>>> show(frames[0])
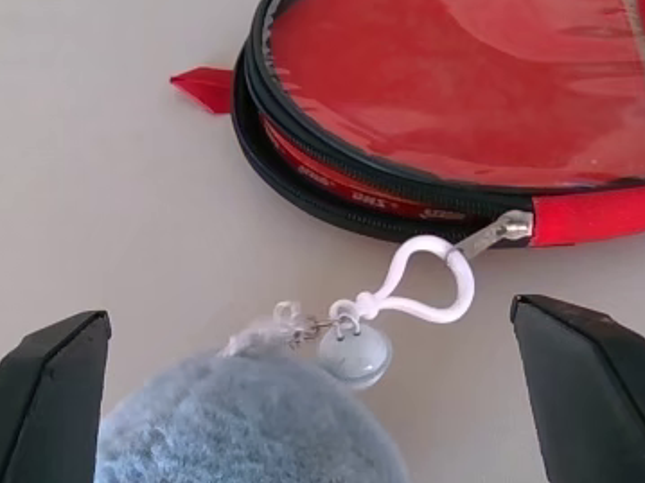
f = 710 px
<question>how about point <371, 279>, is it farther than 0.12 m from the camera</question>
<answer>Yep</answer>
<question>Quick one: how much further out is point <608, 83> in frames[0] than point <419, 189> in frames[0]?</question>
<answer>About 0.053 m</answer>
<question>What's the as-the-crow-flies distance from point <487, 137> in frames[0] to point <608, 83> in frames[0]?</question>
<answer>About 0.058 m</answer>
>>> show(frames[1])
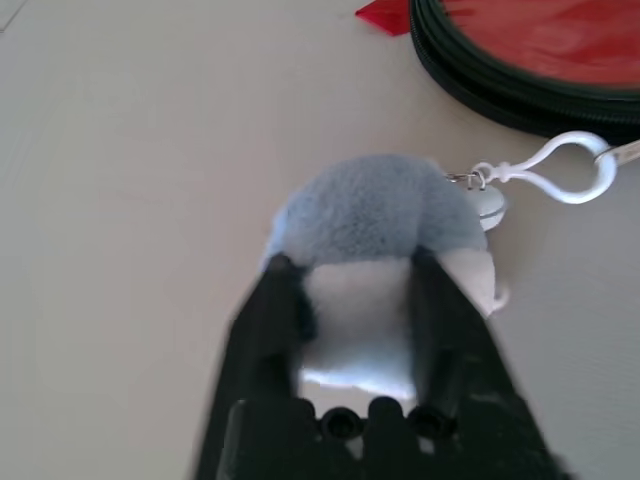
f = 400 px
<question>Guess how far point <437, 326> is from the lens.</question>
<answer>About 0.084 m</answer>
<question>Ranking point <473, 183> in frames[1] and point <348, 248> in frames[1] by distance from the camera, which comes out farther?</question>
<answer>Point <473, 183> in frames[1]</answer>
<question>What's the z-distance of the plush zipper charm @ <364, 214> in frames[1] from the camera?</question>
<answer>About 0.114 m</answer>
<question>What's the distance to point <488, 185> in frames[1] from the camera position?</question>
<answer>About 0.166 m</answer>
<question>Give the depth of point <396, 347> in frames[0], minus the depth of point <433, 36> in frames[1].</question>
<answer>0.046 m</answer>
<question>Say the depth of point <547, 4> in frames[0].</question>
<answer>About 0.311 m</answer>
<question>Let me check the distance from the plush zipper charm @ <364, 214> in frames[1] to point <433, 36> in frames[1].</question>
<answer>About 0.120 m</answer>
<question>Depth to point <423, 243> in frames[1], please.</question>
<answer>About 0.114 m</answer>
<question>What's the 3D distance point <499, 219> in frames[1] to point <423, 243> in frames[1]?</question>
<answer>About 0.062 m</answer>
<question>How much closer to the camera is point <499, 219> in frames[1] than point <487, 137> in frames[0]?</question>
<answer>0.106 m</answer>
